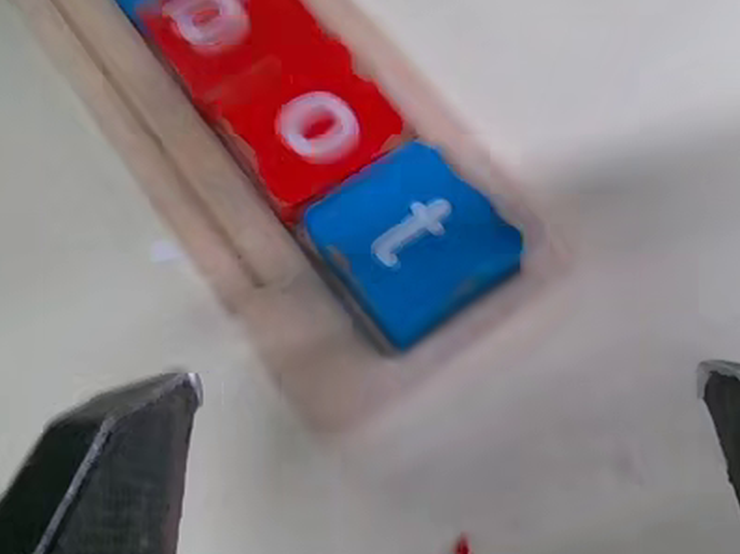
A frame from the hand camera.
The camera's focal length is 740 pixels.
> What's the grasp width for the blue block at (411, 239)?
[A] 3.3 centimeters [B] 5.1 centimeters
A
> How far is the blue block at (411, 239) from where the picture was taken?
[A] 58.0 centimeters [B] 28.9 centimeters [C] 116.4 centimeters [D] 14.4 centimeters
D
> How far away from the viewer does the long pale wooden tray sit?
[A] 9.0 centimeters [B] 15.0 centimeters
B
